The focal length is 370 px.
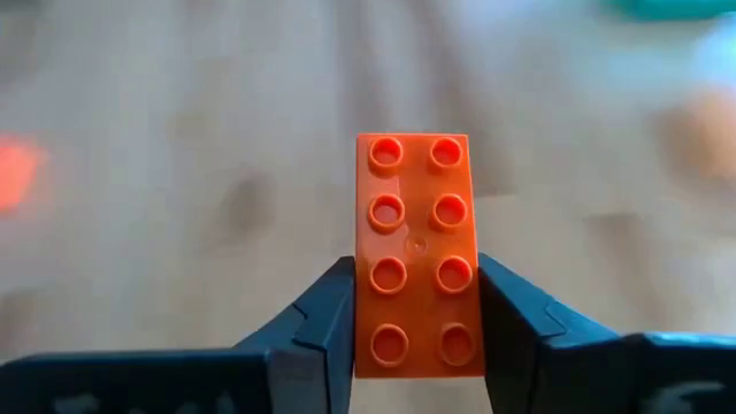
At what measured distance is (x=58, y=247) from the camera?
179 mm

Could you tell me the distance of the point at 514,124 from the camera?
24.8cm

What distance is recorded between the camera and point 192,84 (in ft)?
0.754

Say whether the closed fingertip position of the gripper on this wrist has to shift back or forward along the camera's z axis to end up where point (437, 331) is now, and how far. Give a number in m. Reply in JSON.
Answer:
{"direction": "back", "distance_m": 0.022}

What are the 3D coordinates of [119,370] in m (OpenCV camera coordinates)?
(-0.025, 0.016, 0.036)

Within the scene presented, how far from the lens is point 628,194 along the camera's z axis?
0.772ft

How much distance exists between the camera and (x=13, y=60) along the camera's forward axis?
0.726 feet

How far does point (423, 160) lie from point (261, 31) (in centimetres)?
21.0

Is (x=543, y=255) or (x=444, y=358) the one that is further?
(x=543, y=255)

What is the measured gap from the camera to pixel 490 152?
236 mm

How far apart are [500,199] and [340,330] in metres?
0.170

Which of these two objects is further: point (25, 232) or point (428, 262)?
point (25, 232)

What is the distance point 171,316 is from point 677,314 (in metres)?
0.265

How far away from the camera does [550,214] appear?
22.2cm

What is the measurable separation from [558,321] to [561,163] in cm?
19.8

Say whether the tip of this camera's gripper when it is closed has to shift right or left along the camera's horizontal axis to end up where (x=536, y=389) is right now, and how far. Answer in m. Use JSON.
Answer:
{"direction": "right", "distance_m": 0.017}

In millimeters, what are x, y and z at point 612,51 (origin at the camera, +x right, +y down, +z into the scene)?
(188, -125, 293)

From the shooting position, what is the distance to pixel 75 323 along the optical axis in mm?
166

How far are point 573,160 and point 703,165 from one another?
98 mm

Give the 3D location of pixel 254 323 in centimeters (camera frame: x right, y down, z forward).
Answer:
(-5.7, 5.4, 17.5)

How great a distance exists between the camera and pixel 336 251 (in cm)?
19.6

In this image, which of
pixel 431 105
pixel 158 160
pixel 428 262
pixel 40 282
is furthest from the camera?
pixel 431 105

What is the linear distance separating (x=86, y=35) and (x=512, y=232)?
0.959 feet

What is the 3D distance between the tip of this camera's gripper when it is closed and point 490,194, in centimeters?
13.0

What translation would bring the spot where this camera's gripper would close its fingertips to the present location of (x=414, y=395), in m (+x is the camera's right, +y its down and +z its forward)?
(0.008, 0.068, 0.062)

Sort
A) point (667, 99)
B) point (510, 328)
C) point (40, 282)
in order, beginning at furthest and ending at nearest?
point (667, 99)
point (40, 282)
point (510, 328)

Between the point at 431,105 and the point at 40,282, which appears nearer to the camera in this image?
the point at 40,282
